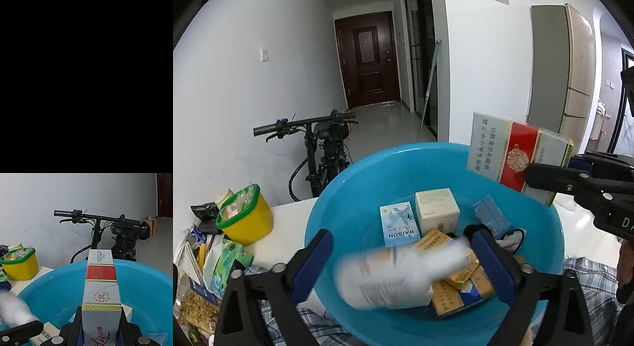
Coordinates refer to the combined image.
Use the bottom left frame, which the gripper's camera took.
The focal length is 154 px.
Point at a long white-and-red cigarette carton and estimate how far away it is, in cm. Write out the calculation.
Pixel: (101, 299)
Edges: (82, 303), (120, 303)
Size in the image = 120 - 82 = 38 px
Actual size ≈ 2.2 cm
Distance from the camera = focal length · actual size / size in the image = 154 · 2.2 / 38 = 8.9 cm
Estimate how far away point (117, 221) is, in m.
0.828
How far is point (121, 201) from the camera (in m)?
1.834
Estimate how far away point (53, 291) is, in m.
0.349
